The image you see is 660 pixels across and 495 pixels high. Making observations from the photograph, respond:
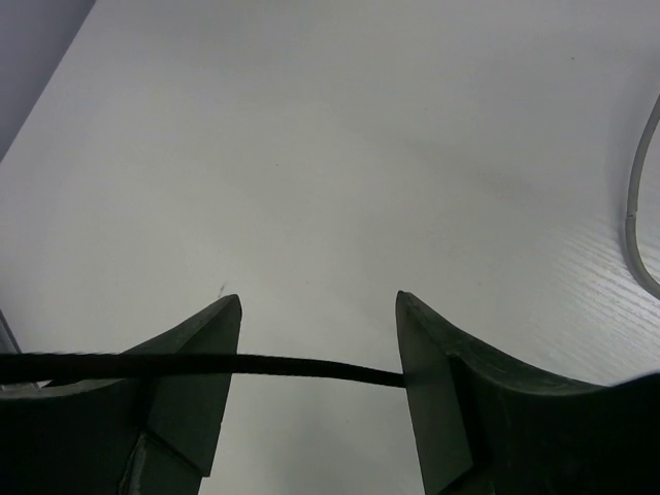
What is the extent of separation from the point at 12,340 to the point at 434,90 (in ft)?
1.50

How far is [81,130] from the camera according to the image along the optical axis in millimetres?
445

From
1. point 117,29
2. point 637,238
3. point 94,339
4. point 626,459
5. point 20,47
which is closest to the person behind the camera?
point 626,459

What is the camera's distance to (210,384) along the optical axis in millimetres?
112

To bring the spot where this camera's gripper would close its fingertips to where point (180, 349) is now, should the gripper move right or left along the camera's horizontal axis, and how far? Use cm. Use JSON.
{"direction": "left", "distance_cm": 2.9}

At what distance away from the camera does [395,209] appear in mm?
245

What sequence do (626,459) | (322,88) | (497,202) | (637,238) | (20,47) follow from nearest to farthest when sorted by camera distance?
(626,459), (637,238), (497,202), (322,88), (20,47)

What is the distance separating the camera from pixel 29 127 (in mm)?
508

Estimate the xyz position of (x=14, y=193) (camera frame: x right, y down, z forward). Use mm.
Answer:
(-381, -69, 483)

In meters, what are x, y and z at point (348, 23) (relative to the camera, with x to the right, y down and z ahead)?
(0.012, -0.168, 0.299)

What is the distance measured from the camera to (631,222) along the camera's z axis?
0.19m

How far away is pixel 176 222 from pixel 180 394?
0.27 meters

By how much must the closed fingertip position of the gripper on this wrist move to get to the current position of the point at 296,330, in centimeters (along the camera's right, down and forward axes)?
(-1.7, 3.1, 10.7)

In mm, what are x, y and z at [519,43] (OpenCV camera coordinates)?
(108, -120, 233)

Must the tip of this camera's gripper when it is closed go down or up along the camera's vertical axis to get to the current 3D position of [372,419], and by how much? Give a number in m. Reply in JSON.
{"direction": "down", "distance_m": 0.072}

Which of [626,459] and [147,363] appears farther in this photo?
[147,363]

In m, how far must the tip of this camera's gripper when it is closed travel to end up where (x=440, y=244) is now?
0.10

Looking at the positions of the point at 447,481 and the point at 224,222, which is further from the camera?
the point at 224,222

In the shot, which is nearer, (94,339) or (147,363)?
(147,363)

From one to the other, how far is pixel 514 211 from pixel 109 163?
14.78 inches

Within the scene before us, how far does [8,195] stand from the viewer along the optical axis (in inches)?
19.26

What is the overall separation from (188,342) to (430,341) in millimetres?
58

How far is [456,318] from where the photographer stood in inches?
8.40

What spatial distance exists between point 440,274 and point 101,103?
415mm

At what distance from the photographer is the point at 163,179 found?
0.36m

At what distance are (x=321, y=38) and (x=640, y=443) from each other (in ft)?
1.07

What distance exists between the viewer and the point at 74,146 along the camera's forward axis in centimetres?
44.3
